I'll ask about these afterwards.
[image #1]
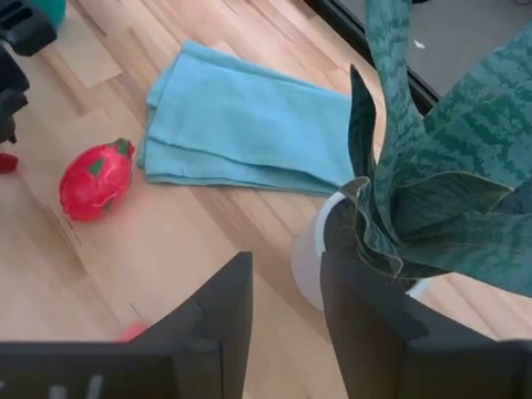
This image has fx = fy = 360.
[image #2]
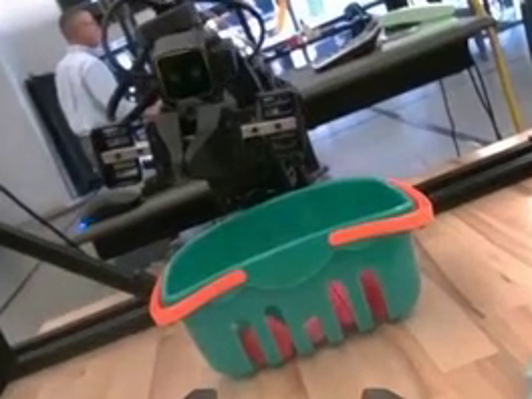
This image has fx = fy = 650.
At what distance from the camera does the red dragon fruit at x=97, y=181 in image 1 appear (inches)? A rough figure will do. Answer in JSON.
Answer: {"estimate_in": 11}
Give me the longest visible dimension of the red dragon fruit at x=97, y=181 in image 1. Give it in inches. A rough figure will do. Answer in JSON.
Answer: {"estimate_in": 3}
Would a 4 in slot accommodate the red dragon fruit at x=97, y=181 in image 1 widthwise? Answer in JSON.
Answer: {"estimate": true}
